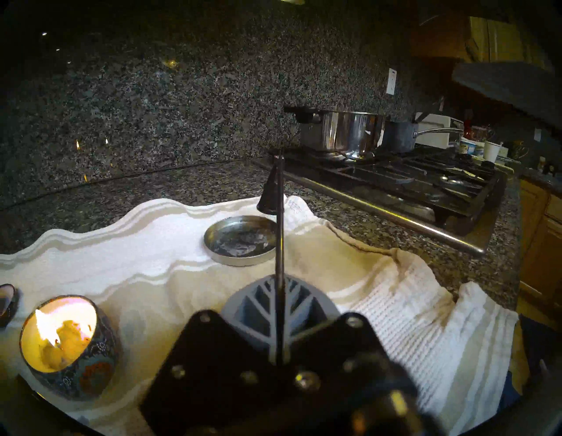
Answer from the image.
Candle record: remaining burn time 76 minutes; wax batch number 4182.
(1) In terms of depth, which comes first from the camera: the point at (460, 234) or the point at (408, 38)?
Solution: point at (460, 234)
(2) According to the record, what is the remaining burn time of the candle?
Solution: The recorded remaining burn time of the candle is 76 minutes.
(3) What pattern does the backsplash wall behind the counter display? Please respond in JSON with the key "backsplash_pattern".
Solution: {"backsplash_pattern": "speckled"}
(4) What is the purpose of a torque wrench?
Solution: A torque wrench is used to tighten a fastener to a specified torque.
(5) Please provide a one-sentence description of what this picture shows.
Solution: A black gripper or tool extends over a kitchen counter covered with striped cloth, on which a lit candle and a shallow round metal dish or lid rest, with a stove and a shiny pot in the background.
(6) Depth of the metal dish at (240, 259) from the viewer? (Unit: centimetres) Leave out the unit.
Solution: 19.0
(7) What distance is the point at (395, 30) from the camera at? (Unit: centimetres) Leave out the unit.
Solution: 76.2
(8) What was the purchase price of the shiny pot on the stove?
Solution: The photo cannot tell.
